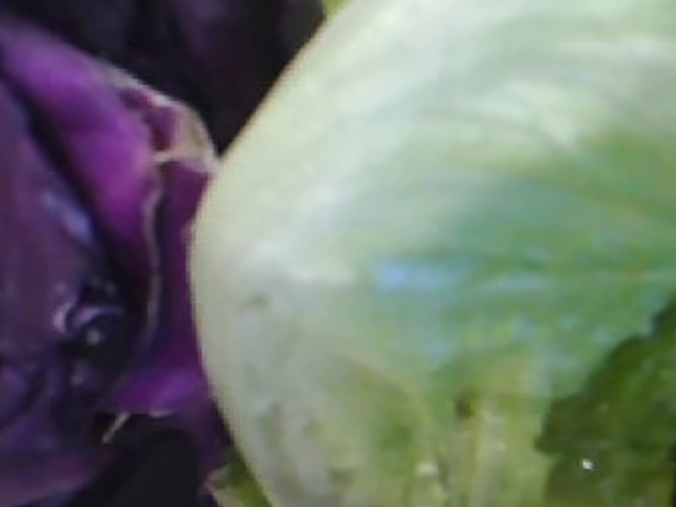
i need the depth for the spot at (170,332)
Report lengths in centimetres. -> Somewhere near 11.4 cm.
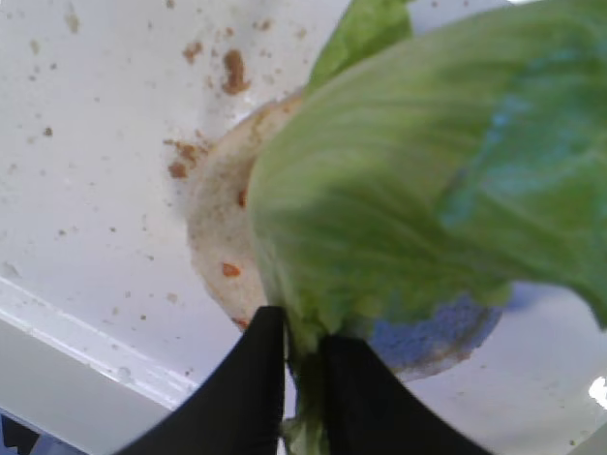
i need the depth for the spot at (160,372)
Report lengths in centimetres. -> Somewhere near 17.5 cm.
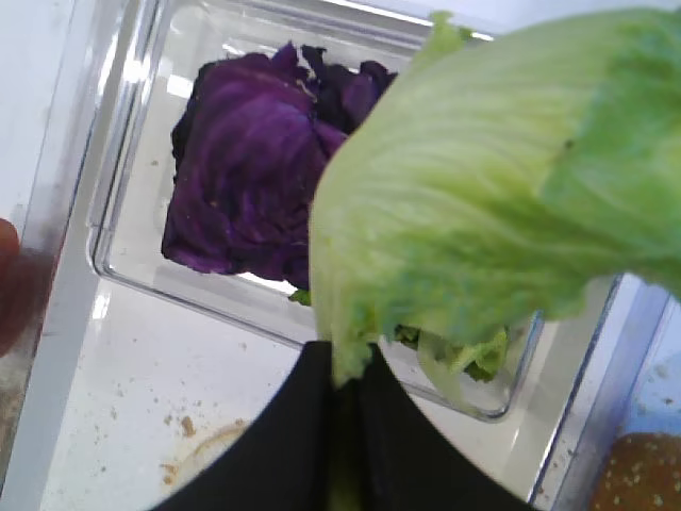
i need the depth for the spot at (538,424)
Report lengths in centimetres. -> Somewhere near 24.3 cm.
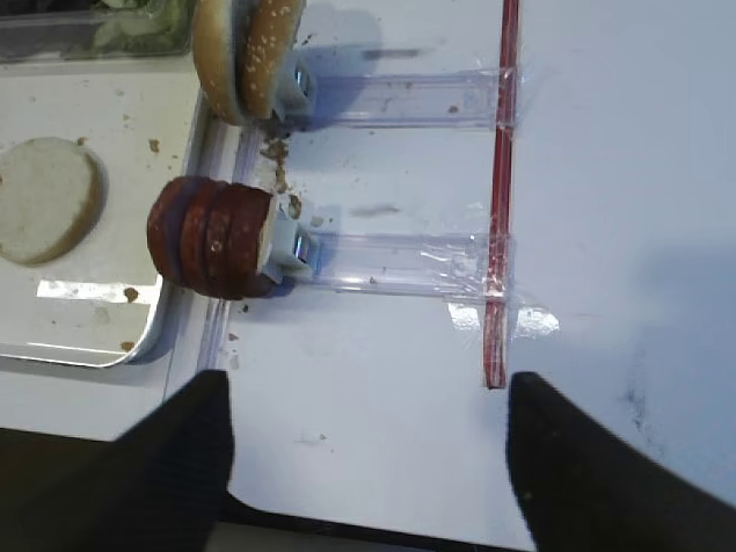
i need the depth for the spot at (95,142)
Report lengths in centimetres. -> Somewhere near 39.6 cm.
